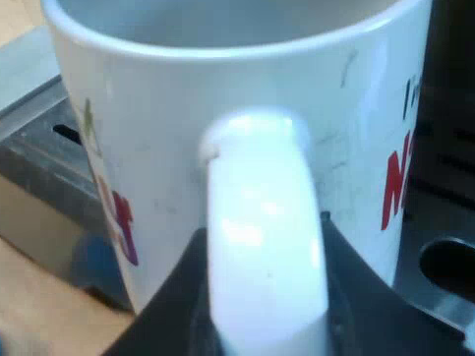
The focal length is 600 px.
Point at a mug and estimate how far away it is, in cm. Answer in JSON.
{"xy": [296, 97], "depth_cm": 10.1}
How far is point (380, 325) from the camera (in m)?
0.069
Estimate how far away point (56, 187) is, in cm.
22.8
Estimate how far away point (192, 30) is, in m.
0.165
